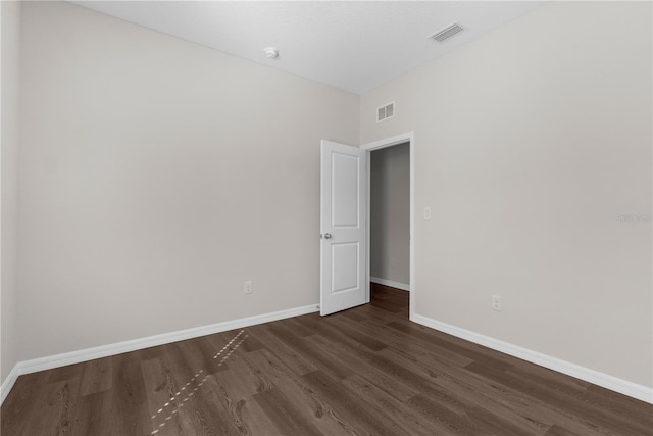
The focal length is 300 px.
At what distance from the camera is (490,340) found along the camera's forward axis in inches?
108

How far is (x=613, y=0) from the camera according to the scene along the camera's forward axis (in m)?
2.08

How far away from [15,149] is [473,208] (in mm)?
3729

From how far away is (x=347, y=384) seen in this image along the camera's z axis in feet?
6.96

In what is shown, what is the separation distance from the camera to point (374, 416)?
1783mm

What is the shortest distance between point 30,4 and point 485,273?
4298 mm

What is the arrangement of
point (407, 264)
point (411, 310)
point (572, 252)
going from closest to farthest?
point (572, 252), point (411, 310), point (407, 264)

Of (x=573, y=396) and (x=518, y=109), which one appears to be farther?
(x=518, y=109)

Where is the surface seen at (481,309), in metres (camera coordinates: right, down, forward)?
(1.44, 0.86, 2.83)

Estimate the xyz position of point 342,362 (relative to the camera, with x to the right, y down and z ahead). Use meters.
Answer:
(0.13, 1.16, 2.43)

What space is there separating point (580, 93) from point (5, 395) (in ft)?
14.6

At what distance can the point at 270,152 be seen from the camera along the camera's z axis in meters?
3.43

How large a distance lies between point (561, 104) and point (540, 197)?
2.36 feet

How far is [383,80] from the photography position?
3.76 meters

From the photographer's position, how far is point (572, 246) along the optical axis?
227 cm

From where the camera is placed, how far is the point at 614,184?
2078 mm

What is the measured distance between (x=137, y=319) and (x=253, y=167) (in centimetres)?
179

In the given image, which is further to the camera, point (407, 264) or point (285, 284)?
point (407, 264)

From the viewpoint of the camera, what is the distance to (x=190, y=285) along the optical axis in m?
2.93

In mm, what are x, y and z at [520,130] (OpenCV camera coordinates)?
(1644, -742, 2564)

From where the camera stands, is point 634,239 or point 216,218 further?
point 216,218

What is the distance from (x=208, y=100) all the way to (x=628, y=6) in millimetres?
3364

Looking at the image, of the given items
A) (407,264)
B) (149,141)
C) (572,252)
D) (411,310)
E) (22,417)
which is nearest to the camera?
(22,417)
